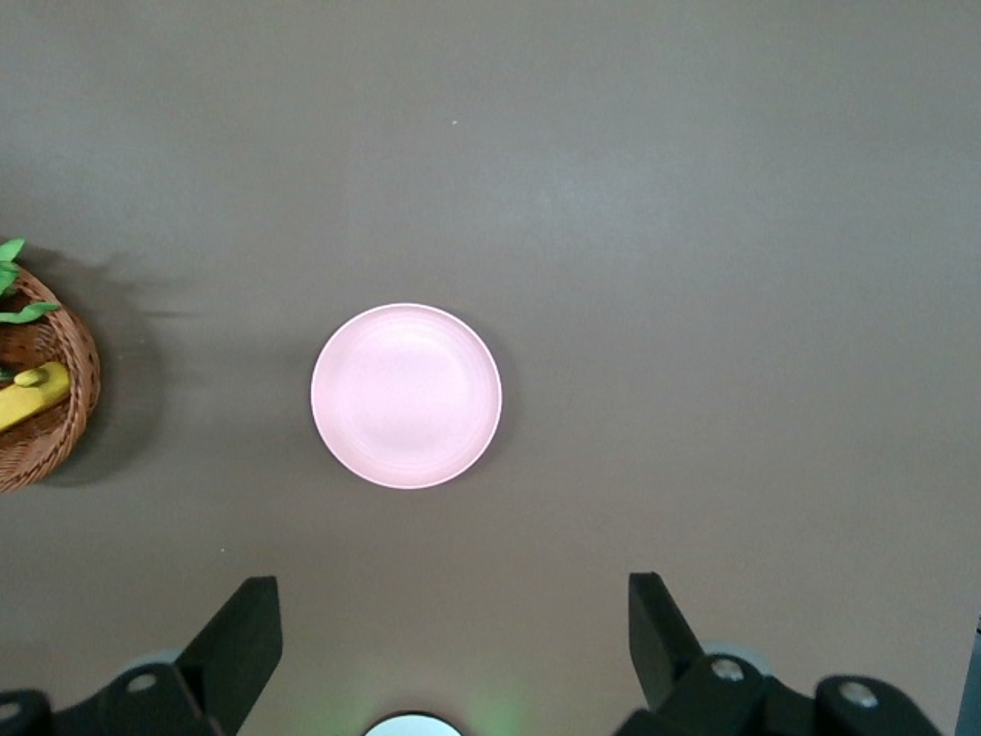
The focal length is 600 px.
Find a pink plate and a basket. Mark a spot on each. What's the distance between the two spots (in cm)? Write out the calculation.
Pink plate: at (406, 382), depth ≈ 63.2 cm
Basket: at (36, 445), depth ≈ 59.9 cm
Difference across the image ≈ 38.0 cm
Depth difference = 63.2 - 59.9 = 3.3 cm
Total distance = √(difference across the image² + depth difference²) = √(38.0² + 3.3²) = 38.1 cm
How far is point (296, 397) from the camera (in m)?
0.639
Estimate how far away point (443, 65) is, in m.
0.587
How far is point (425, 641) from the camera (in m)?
0.693
